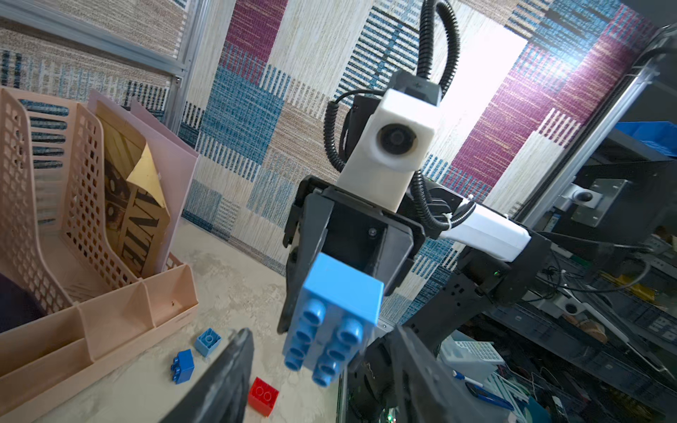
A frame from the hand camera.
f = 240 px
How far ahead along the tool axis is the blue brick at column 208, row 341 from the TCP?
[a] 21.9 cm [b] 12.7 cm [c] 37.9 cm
[a]
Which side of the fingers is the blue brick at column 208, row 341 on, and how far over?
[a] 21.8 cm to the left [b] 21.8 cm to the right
[a]
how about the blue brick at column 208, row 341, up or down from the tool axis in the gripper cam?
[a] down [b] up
[a]
